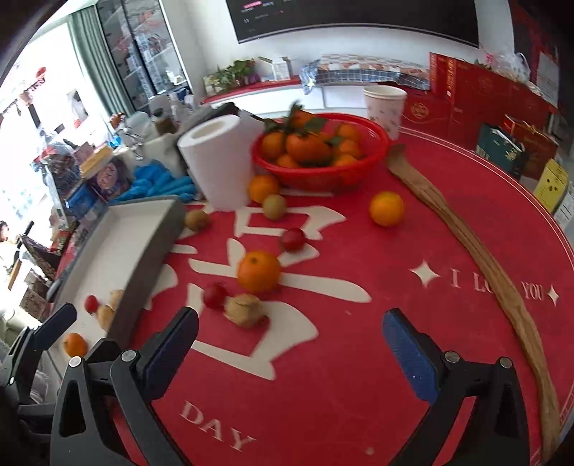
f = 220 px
Question: Give me the width of the orange seen at (260, 267), please. (Unit: cm) Number only.
Answer: 3.6

Question: How wide must the gripper open to fit around the small brown fruit seen at (273, 204) (cm)? Number only.
Answer: 2.5

Question: depth of the small brown fruit seen at (273, 204)
(Unit: cm) Number only.
Answer: 22.6

Question: How much distance lies between the long wooden back scratcher seen at (477, 253) and the orange seen at (260, 267), point to point (cm)? Number only.
Answer: 20.3

